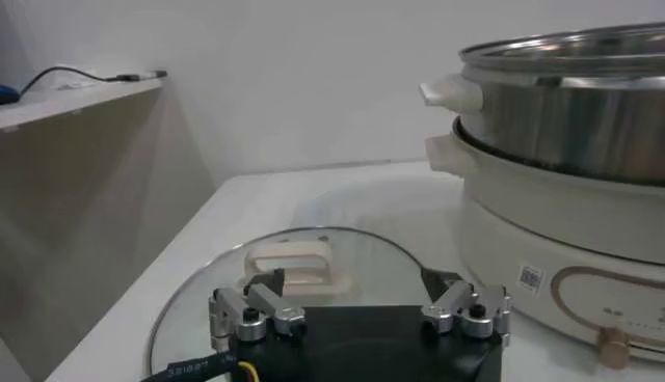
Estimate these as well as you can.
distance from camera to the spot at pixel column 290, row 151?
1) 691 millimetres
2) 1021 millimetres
1
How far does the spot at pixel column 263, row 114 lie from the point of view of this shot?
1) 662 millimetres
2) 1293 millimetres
1
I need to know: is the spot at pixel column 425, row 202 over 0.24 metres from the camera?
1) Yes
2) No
1
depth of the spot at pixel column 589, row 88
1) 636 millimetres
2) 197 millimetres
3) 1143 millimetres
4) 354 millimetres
2
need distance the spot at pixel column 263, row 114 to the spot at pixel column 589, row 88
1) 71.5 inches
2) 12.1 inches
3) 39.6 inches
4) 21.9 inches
4
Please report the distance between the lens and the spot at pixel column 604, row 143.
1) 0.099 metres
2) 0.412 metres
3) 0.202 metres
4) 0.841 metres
3
